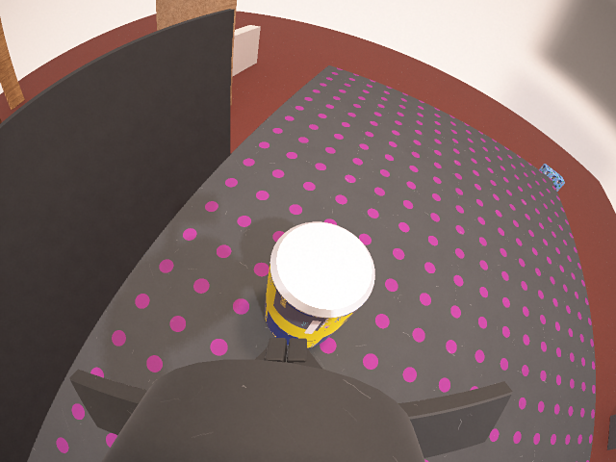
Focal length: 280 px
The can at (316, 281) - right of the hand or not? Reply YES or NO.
YES.

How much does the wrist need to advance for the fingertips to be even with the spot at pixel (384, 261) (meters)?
0.22

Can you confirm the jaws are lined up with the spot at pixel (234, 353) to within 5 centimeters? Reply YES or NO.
NO.

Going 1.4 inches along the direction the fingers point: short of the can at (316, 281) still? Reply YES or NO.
YES.

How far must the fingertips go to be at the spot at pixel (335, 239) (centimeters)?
10

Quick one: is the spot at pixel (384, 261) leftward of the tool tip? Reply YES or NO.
NO.

